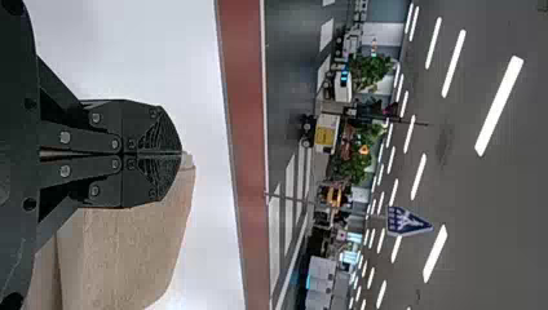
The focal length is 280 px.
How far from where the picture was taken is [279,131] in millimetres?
4102

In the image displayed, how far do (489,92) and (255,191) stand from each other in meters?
3.444

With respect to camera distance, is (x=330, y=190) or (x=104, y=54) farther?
(x=330, y=190)

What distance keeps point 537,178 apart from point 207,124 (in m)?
3.335

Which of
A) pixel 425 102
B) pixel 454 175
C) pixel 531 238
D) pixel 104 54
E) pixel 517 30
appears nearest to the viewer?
pixel 104 54

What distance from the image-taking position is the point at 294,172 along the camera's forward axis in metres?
5.495

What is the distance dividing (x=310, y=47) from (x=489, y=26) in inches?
109.18

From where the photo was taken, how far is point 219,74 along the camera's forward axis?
0.470 meters

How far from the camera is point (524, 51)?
10.215ft

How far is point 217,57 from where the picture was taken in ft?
1.485

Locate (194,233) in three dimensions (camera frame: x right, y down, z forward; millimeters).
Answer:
(-136, 136, 478)

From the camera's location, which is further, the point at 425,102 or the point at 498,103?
the point at 425,102

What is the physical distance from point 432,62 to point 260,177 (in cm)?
603.7

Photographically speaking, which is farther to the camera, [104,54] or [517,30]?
[517,30]

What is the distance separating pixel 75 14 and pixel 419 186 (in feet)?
23.274

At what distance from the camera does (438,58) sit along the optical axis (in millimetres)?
6551

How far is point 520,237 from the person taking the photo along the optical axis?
8.861 ft

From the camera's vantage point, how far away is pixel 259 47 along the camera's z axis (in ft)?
9.583

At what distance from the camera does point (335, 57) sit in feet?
29.190

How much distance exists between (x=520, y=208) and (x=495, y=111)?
1.295 meters

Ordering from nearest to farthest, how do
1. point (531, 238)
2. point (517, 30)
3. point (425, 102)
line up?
point (531, 238) → point (517, 30) → point (425, 102)

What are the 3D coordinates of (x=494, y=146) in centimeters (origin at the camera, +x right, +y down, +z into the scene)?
(272.9, -9.0, 343.4)

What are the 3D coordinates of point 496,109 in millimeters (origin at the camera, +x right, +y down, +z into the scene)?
(2744, -551, 3413)
